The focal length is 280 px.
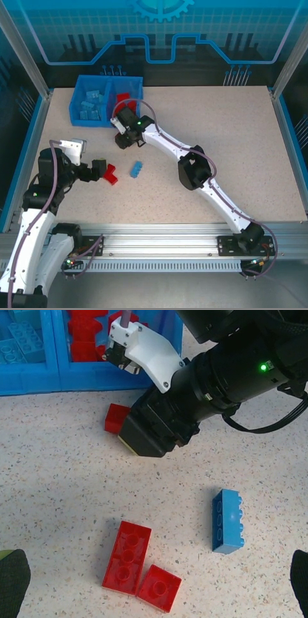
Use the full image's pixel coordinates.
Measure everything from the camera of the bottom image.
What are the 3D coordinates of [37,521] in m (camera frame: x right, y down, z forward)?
(-0.120, 0.059, 0.286)

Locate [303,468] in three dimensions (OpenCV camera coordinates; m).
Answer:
(0.209, 0.007, 0.383)

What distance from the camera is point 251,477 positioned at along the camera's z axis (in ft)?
1.181

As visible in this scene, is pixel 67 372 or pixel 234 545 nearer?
pixel 234 545

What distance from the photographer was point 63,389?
13.58 inches

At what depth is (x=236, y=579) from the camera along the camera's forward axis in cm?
29.0

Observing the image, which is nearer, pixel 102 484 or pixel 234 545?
pixel 234 545

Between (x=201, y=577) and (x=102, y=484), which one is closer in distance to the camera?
(x=201, y=577)

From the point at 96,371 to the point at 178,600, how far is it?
268mm

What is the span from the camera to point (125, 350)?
0.848 feet

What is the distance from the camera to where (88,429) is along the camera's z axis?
0.354 m

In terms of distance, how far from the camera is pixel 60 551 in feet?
0.902

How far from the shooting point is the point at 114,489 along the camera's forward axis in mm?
318

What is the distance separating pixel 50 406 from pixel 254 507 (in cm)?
29.0

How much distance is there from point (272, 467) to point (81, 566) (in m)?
0.273

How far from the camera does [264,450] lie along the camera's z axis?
388 millimetres

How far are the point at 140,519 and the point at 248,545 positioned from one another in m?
0.126

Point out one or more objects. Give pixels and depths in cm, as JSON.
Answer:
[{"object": "blue brick", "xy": [227, 520], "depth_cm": 28.9}, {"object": "bin", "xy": [57, 344], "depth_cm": 30.3}]
